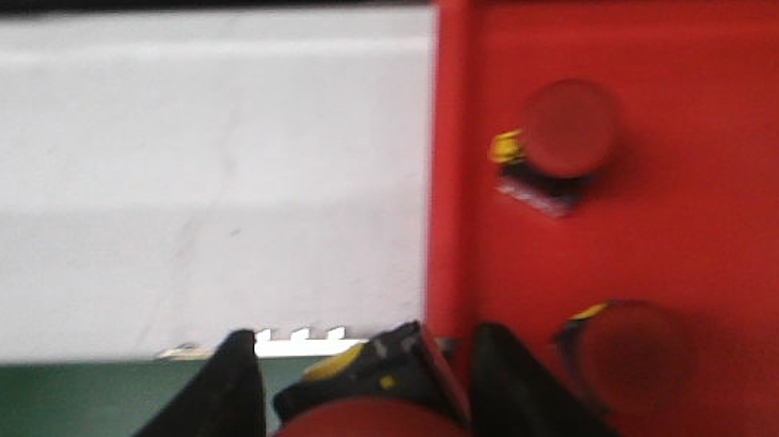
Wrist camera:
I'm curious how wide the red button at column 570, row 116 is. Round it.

My estimate is 0.03 meters.

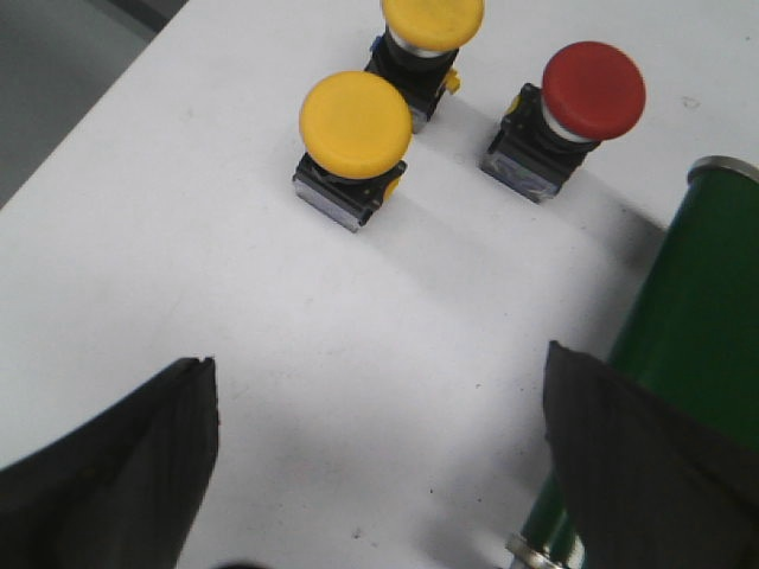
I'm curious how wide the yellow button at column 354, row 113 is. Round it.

My estimate is 0.04 meters.

